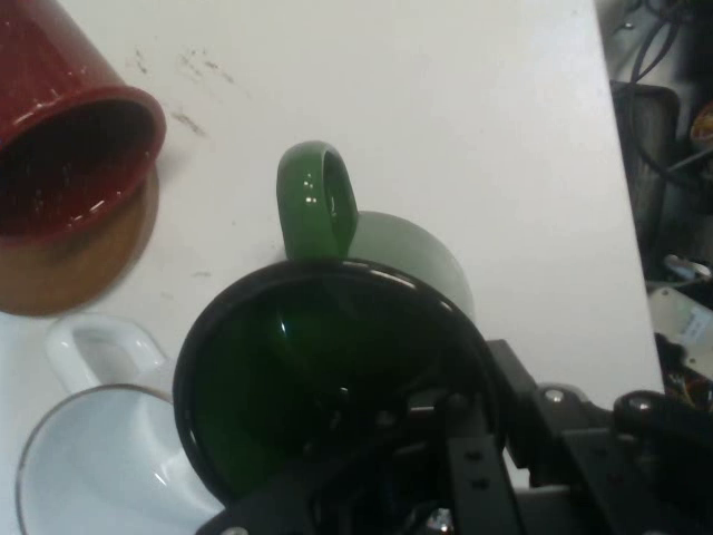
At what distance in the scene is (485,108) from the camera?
0.357 metres

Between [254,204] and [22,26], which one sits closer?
[22,26]

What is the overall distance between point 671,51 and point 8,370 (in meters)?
0.743

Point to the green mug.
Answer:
(322,390)

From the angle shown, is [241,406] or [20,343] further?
[20,343]

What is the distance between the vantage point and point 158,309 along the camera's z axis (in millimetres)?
399

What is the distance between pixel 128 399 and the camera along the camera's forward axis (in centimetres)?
38.4

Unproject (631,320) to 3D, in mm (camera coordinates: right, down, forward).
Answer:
(140, 28, 347)

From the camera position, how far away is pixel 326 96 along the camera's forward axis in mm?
373

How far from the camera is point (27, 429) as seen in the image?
0.415 m

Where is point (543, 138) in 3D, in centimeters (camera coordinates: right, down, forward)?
(9.6, -6.6, 35.2)

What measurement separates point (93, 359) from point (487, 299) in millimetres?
204

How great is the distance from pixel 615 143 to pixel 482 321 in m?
0.114

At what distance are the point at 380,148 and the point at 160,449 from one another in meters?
0.219

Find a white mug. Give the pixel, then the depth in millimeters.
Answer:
[89,468], 359 millimeters

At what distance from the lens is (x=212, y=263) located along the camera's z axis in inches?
15.40

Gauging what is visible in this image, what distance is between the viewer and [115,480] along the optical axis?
37.5 centimetres

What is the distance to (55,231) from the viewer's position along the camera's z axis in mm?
339

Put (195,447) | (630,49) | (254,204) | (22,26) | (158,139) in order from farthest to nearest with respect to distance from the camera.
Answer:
(630,49) > (254,204) > (158,139) > (22,26) > (195,447)
